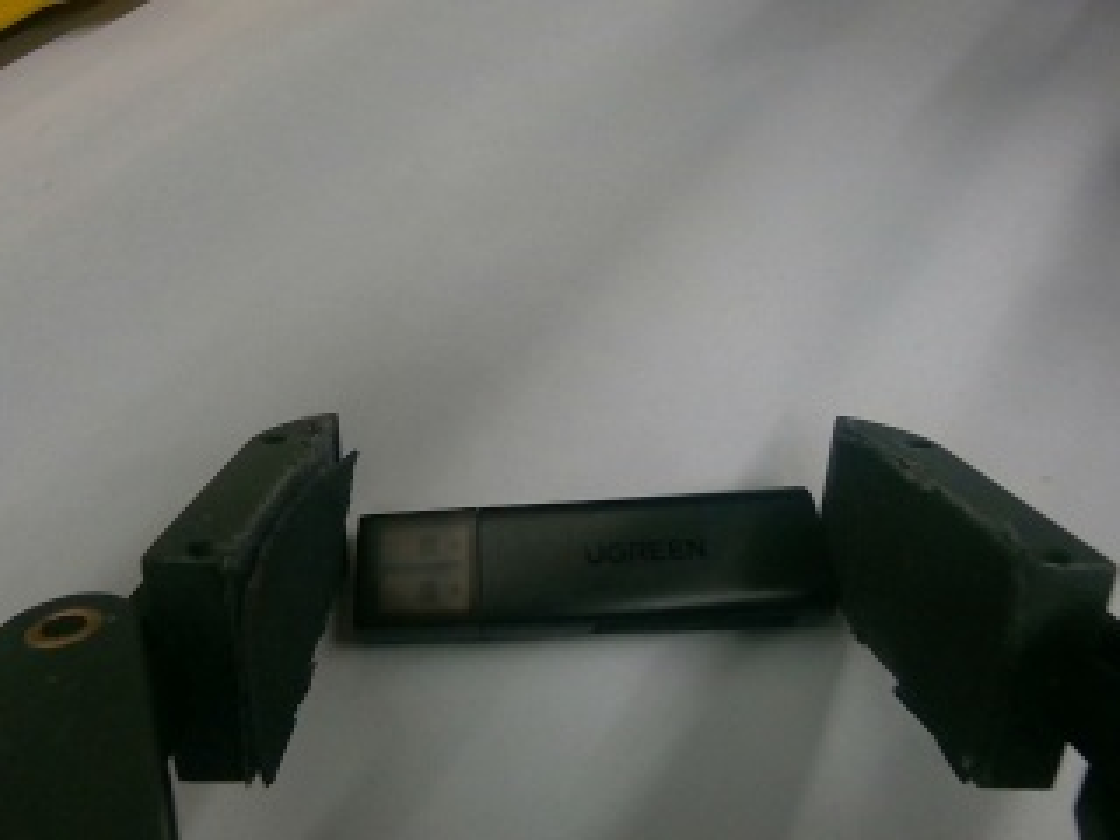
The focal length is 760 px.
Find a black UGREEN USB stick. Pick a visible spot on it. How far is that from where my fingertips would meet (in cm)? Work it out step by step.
Where the fingertips would meet: pixel (582, 471), depth ≈ 11.4 cm
Black UGREEN USB stick: pixel (684, 561), depth ≈ 9.8 cm
Ahead = object depth − fingertip depth = 9.8 − 11.4 = -1.6 cm
Right of the fingertips ≈ 1.2 cm
Down from the fingertips ≈ 1.1 cm
Straight-line distance = √(ahead² + right² + down²) = √((-1.6)² + 1.2² + 1.1²) = 2.3 cm
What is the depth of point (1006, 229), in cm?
14.2
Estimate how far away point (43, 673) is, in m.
0.06
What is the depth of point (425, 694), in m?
0.10
